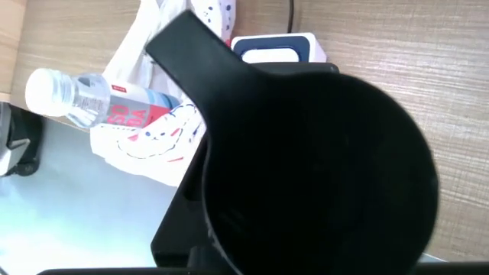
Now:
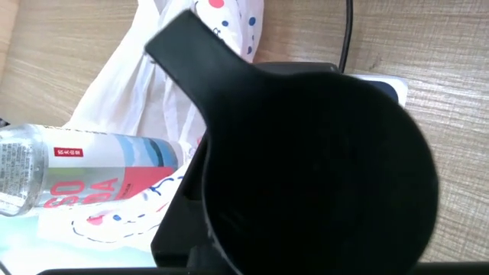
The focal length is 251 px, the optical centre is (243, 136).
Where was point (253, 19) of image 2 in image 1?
[229, 6]
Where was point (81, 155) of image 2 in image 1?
[125, 91]
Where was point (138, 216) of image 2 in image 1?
[161, 134]
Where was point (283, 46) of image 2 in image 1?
[251, 25]
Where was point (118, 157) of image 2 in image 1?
[145, 98]
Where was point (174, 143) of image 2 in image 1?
[175, 97]
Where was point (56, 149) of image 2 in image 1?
[112, 85]
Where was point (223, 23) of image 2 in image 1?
[209, 8]
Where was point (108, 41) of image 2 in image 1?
[115, 32]
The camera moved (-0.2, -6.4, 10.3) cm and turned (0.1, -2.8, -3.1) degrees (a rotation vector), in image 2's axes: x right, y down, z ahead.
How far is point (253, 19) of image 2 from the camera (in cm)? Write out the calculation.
In image 1: (229, 6)
Lens distortion: small
Without the rotation = (229, 6) rotated by (-0.1, 2.8, 3.1) degrees = (248, 6)
Shift in y = 6 - 19 = -13 px
Pixels from centre = 6 - 136 = -130 px
Depth = (focal length × move down - pixels from centre × move ahead) / shift = (251 × (-6.4) - (-130) × 10.3) / (-13) = (-1606.4 - (-1339)) / (-13) = -267.4 / (-13) = 20.6 cm
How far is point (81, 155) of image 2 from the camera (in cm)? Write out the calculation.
In image 1: (125, 91)
Lens distortion: small
Without the rotation = (125, 91) rotated by (-0.1, 2.8, 3.1) degrees = (142, 87)
Shift in y = 87 - 155 = -68 px
Pixels from centre = 87 - 136 = -49 px
Depth = (focal length × move down - pixels from centre × move ahead) / shift = (251 × (-6.4) - (-49) × 10.3) / (-68) = (-1606.4 - (-504.7)) / (-68) = -1101.7 / (-68) = 16.2 cm
